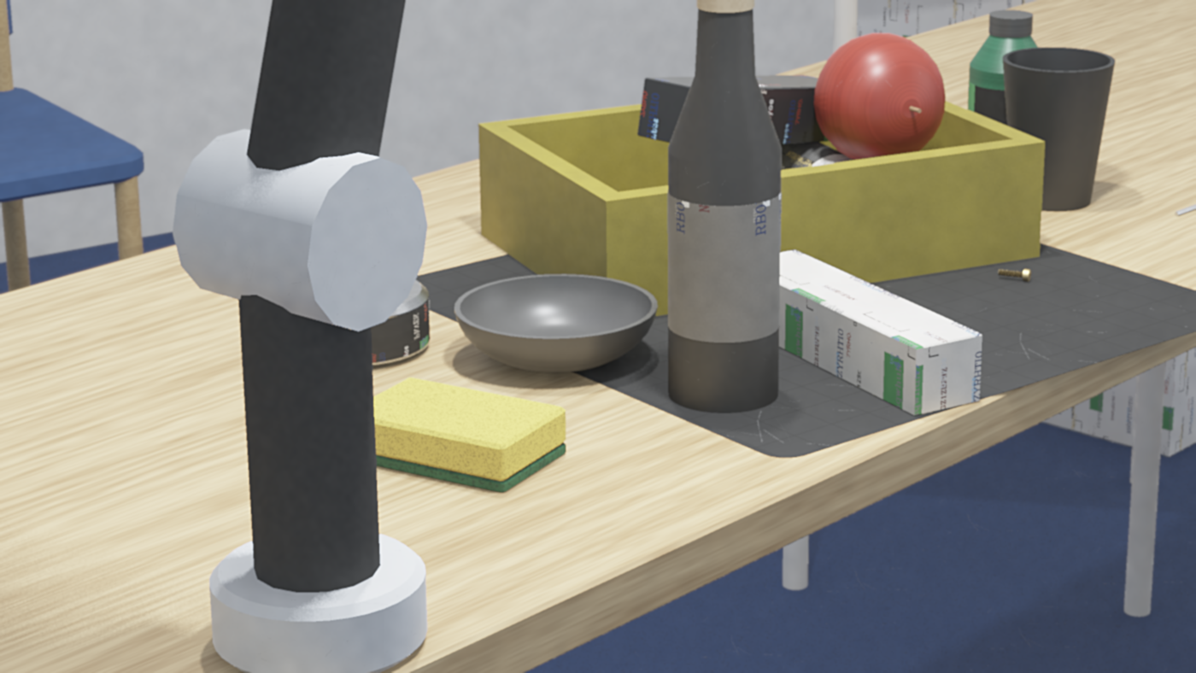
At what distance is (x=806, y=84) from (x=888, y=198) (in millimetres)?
124

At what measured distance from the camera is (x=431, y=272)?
163.7 cm

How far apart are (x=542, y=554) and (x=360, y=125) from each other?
0.261m

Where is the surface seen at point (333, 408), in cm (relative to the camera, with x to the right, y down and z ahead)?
(-10.9, 3.0, 108.1)

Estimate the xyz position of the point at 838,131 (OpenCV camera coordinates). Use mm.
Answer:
(151, -128, 1643)

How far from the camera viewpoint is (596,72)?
184.37 inches

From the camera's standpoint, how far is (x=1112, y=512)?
3.153 meters

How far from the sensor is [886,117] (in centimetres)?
162.6

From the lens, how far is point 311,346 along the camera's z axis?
1.069 meters

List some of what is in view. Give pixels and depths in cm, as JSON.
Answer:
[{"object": "bowl", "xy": [555, 317], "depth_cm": 152.1}, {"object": "box", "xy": [876, 338], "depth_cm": 140.9}]

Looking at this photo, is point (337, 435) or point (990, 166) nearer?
point (337, 435)

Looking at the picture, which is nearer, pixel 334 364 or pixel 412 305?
pixel 334 364

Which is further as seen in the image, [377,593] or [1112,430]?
[1112,430]

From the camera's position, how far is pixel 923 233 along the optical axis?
161.4 centimetres

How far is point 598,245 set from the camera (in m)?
1.536

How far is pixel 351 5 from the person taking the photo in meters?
1.046

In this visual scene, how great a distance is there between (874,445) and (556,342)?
0.612ft

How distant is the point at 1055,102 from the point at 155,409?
648 mm
